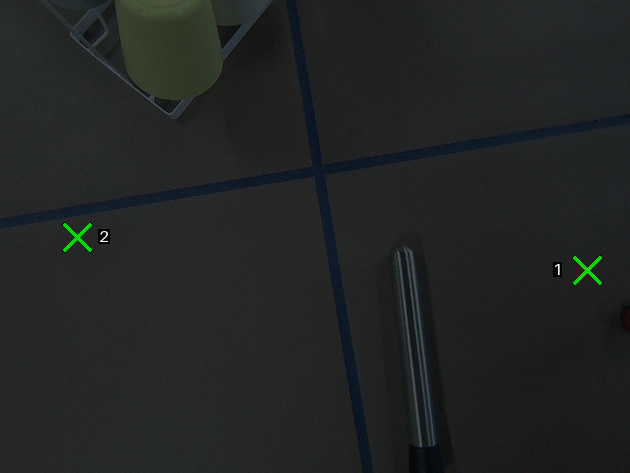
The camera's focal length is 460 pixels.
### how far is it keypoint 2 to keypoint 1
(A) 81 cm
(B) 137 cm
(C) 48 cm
(C) 48 cm

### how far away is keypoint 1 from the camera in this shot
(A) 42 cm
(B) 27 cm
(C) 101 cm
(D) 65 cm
(A) 42 cm

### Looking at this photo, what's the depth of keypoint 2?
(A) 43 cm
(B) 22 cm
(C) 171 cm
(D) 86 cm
(A) 43 cm

